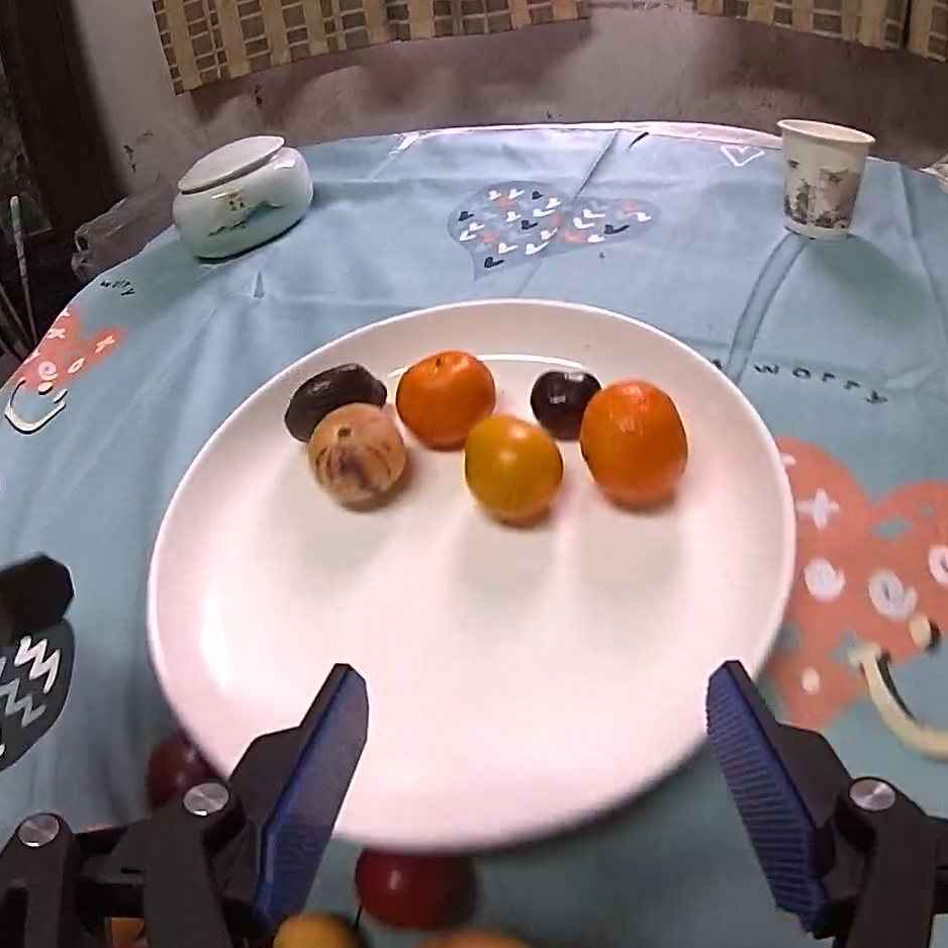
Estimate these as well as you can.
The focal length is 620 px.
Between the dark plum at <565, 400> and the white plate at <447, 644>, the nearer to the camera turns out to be the white plate.
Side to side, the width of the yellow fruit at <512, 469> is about 0.041 metres.
